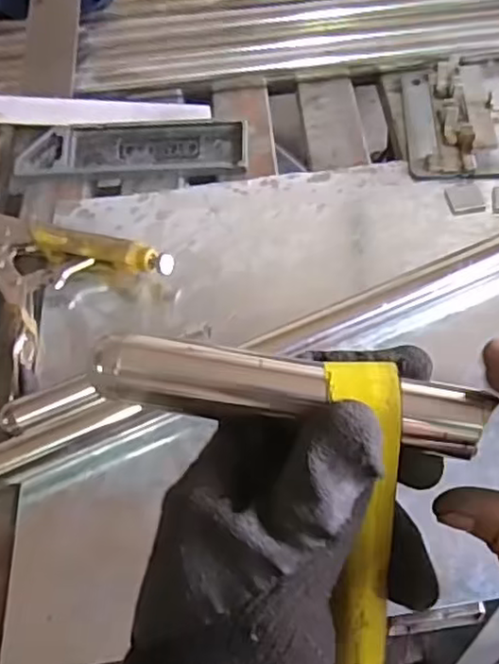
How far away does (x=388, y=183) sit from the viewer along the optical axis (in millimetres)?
510

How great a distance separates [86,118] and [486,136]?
324mm

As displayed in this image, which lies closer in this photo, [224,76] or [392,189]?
[392,189]

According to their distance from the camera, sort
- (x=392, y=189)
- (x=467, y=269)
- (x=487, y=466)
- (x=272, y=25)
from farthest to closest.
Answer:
(x=272, y=25)
(x=392, y=189)
(x=467, y=269)
(x=487, y=466)

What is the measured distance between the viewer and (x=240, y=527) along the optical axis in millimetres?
194

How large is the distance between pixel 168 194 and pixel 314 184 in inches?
4.52

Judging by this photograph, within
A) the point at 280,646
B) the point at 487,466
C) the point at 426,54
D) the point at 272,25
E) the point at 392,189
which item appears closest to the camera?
the point at 280,646

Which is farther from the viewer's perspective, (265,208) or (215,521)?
(265,208)

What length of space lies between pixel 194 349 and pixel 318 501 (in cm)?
6.3

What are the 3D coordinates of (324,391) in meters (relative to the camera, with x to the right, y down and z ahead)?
(0.025, 0.020, 0.209)

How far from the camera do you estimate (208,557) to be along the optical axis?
7.68 inches

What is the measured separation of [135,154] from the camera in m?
0.549

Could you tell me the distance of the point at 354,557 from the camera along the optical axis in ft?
0.746

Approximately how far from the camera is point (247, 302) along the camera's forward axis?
17.79 inches

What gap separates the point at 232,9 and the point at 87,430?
466 mm

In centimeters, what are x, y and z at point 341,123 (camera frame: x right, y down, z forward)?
(8.1, -17.6, 56.6)

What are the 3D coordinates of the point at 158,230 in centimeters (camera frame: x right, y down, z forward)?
(-6.5, -7.3, 50.6)

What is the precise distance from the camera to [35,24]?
614 mm

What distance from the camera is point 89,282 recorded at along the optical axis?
491 mm

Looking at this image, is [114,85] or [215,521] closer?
[215,521]

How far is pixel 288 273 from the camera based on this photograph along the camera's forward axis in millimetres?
463

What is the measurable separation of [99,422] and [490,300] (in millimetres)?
266

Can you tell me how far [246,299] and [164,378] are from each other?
0.243 m
